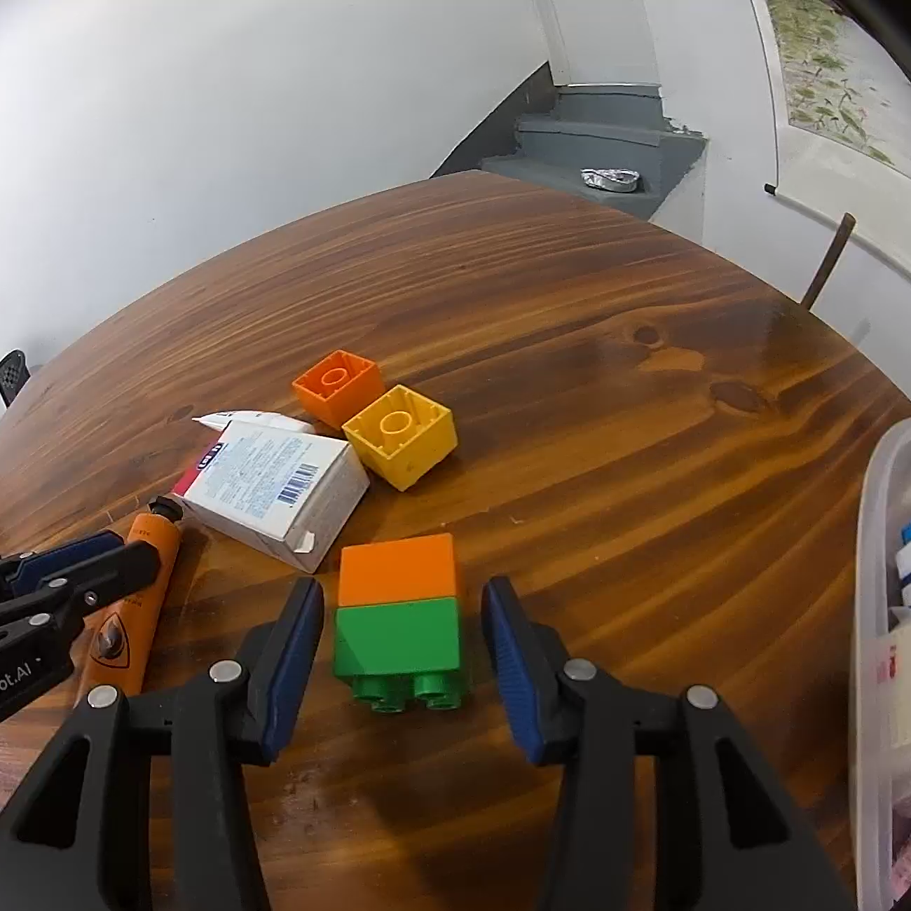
<question>In the horizontal range covered by the grey staircase and the yellow block near (403, 432), is the grey staircase at the left or right end?</question>
<answer>right</answer>
<question>In a mirror-image copy of this photo, is the grey staircase to the left or right of the yellow block near (403, 432)?</question>
<answer>left</answer>
<question>Comparing closeness to the camera, which of these claims is a mistake: the grey staircase is nearer or the yellow block near (403, 432) is nearer?</question>
<answer>the grey staircase is nearer</answer>
<question>If the image is given a quarter turn counterclockwise, would the small orange block near (411, 567) end up above or below the orange tube?</question>
<answer>above</answer>
<question>To put a marker next to the small orange block near (411, 567) on the side farthest from the orange tube, should it go on the left or right of the small orange block near (411, 567) in the photo?</question>
<answer>right</answer>
<question>With +z pointing forward from the camera, does the grey staircase have the lesser z coordinate compared with the small orange block near (411, 567)?</question>
<answer>no</answer>
